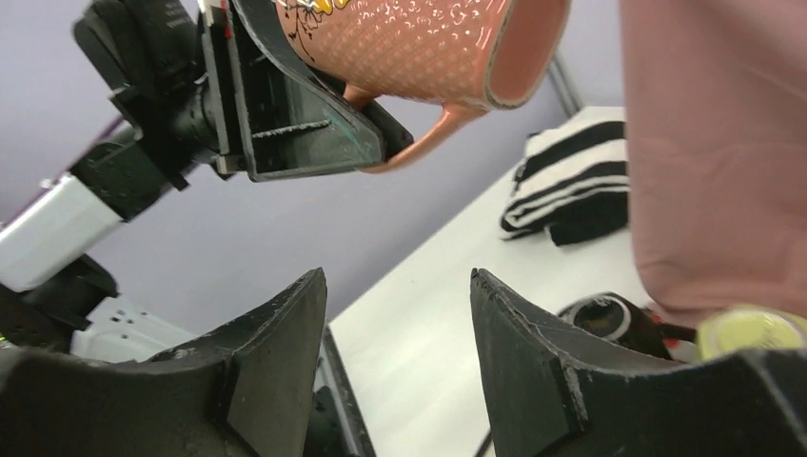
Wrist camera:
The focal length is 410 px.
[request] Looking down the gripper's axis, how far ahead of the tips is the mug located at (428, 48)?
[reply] 61 mm from the fingertips.
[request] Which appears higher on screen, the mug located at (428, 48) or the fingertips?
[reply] The mug located at (428, 48) is higher in the image.
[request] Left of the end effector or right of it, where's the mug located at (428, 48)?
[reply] Hmm, right.
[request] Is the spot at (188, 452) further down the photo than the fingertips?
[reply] Yes.
